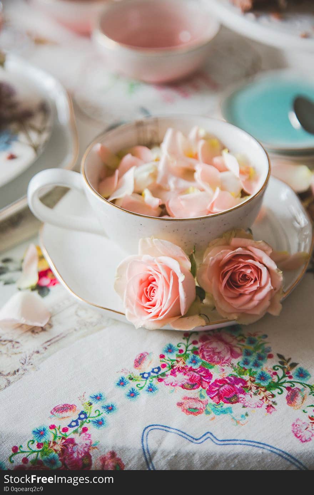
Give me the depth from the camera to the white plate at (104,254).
40 cm.
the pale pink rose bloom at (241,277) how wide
4 cm.
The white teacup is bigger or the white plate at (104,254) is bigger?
The white plate.
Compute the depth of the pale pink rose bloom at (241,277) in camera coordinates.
35 cm.
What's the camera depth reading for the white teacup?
35 cm.
